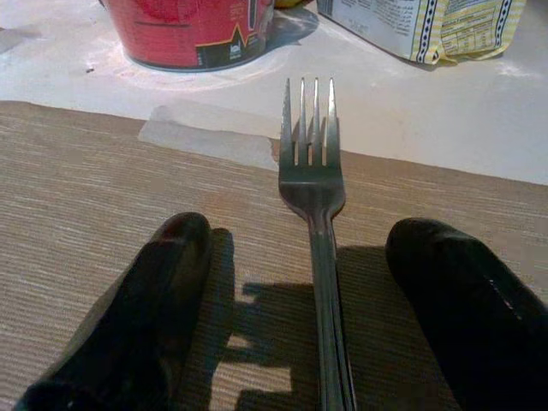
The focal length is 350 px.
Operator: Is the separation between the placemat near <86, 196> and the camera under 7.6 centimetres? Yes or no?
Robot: no
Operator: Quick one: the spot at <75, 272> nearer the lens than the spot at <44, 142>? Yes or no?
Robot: yes
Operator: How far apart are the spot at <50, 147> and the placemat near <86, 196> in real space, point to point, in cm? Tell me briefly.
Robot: I'd say 4.3 centimetres.
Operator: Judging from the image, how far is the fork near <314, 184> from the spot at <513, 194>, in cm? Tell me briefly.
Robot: About 7.8 centimetres, straight-line.
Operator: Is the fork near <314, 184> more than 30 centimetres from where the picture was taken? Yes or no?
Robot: no
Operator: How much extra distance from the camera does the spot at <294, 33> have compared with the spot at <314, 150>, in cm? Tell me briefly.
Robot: The gap is 11.4 centimetres.
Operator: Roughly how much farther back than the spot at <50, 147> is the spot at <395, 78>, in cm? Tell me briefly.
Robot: It's 5.7 centimetres farther away.
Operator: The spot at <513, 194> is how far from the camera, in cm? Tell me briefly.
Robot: Its depth is about 13.3 centimetres.
